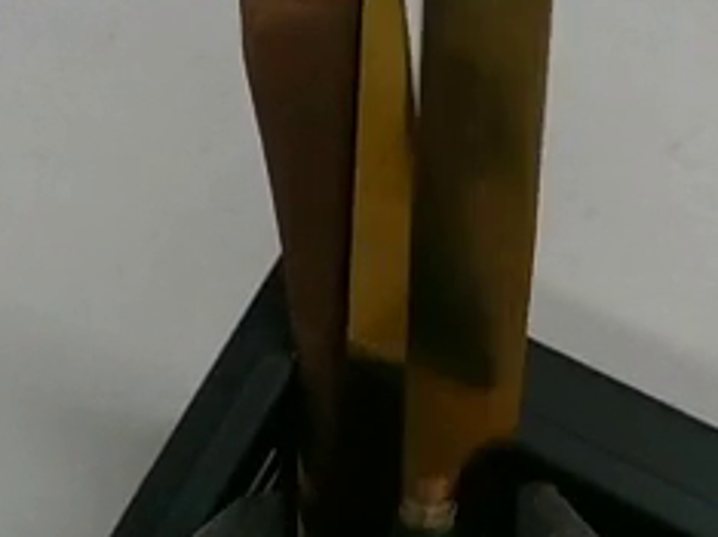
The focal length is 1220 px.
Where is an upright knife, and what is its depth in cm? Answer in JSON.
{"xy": [483, 75], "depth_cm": 11.7}
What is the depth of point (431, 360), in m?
0.13
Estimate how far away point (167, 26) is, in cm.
34.4
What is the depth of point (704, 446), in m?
0.17
